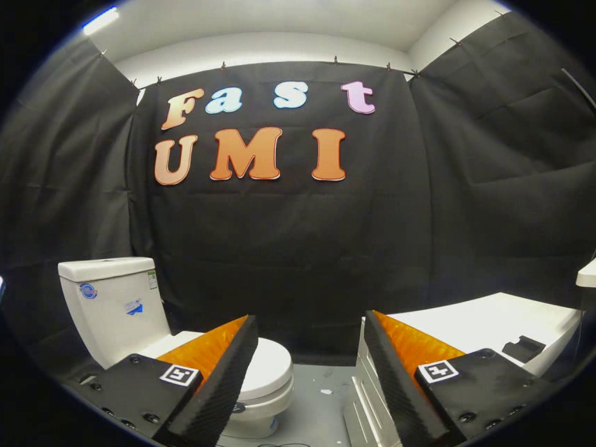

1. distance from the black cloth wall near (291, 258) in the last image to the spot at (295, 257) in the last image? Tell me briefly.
19 mm
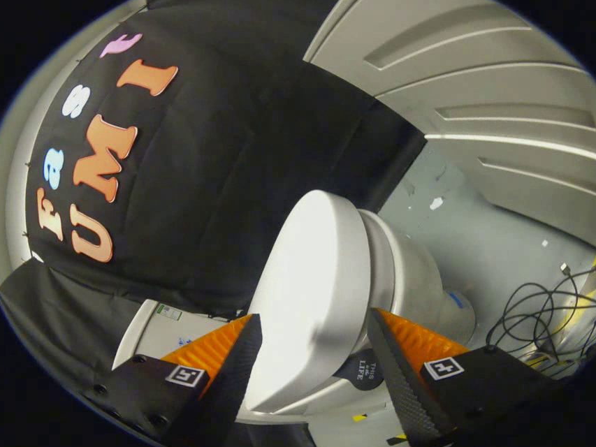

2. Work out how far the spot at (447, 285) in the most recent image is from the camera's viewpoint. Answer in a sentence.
It's about 389 mm away.
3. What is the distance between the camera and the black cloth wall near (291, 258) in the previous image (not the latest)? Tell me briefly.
Approximately 1096 mm.
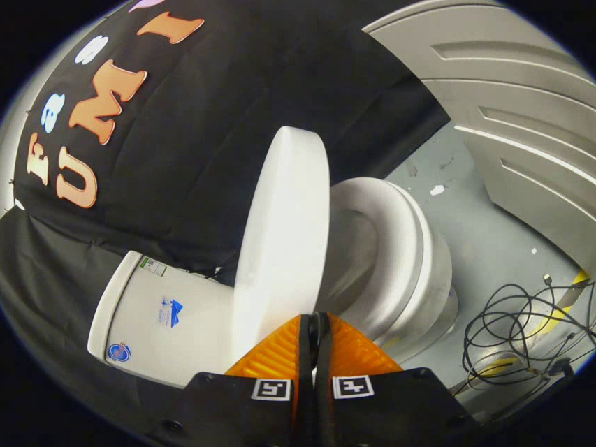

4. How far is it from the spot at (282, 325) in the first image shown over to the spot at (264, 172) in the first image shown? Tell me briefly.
About 911 mm, straight-line.
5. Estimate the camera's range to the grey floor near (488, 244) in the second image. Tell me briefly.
Roughly 333 mm from the viewpoint.
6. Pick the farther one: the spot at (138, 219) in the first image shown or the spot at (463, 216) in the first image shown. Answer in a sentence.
The spot at (138, 219) in the first image shown is further away.
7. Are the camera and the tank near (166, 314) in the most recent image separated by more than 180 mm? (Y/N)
Y
